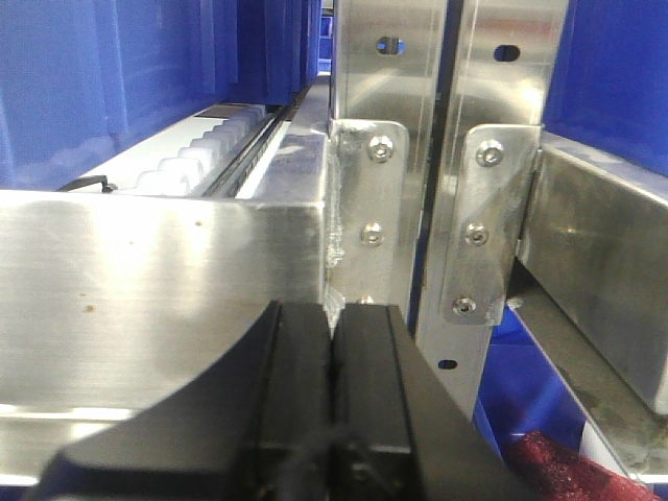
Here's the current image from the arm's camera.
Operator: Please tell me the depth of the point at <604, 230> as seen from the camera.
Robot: Approximately 0.223 metres.
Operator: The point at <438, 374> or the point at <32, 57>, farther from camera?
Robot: The farther one is the point at <438, 374>.
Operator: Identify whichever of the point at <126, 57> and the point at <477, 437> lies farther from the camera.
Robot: It's the point at <126, 57>.
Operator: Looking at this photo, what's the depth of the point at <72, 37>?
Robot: 0.235 metres.
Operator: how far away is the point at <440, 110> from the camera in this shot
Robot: Maybe 0.248 metres.
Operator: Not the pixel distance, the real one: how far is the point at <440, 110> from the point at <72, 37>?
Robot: About 0.173 metres apart.
